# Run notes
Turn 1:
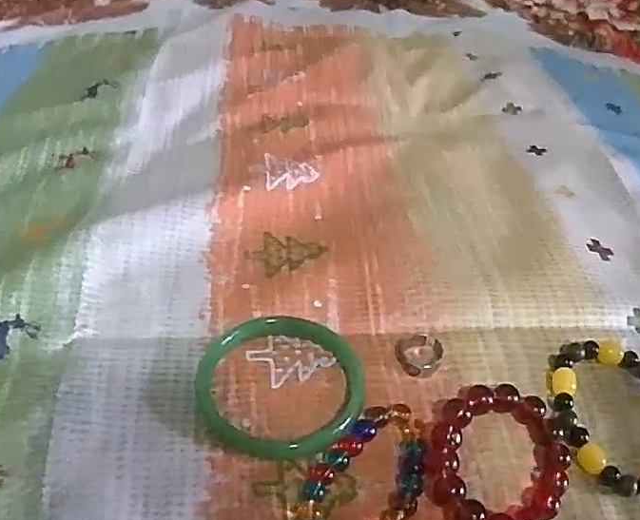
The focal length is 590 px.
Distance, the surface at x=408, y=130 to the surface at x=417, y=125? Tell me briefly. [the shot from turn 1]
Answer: Close to 15 millimeters.
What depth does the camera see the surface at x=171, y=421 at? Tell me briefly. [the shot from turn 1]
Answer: About 230 millimeters from the camera.
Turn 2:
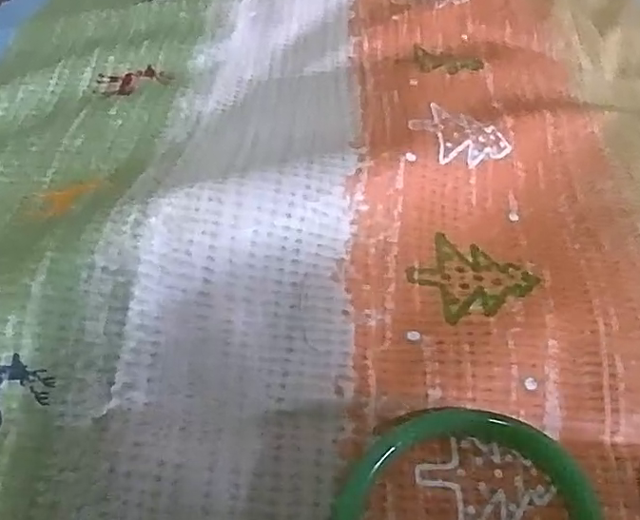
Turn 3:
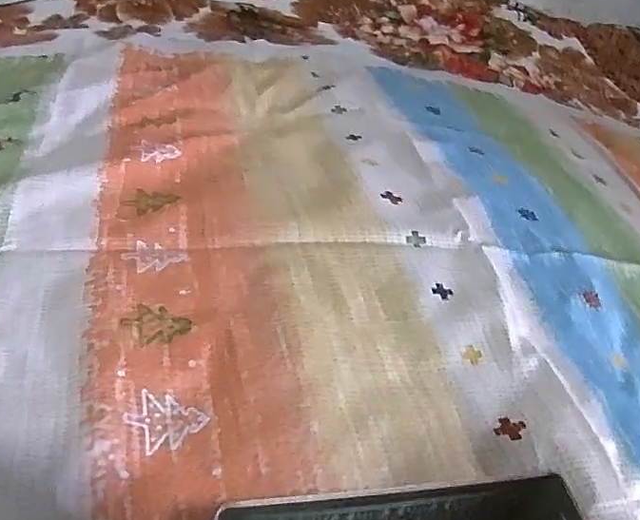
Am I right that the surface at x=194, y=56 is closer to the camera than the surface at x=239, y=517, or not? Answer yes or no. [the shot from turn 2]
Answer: no
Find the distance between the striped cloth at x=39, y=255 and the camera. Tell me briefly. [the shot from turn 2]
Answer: Looks like 176 millimeters.
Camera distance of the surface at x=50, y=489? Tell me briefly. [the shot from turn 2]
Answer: Looks like 128 millimeters.
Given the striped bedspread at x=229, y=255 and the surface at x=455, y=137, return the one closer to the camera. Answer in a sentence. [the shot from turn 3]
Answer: The striped bedspread at x=229, y=255 is nearer.
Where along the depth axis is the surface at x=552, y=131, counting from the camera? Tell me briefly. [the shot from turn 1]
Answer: 443 millimeters from the camera.
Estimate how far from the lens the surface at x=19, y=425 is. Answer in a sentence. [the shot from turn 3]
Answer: It's roughly 247 millimeters from the lens.
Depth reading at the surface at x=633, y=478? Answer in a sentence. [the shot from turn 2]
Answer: The depth is 141 millimeters.
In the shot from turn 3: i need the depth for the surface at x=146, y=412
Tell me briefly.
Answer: Approximately 273 millimeters.
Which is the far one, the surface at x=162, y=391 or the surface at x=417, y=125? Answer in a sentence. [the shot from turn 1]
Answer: The surface at x=417, y=125 is further away.
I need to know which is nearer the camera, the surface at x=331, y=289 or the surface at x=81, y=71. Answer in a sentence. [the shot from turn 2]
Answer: That would be the surface at x=331, y=289.
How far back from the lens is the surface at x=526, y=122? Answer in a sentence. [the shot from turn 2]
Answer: Its depth is about 243 millimeters.
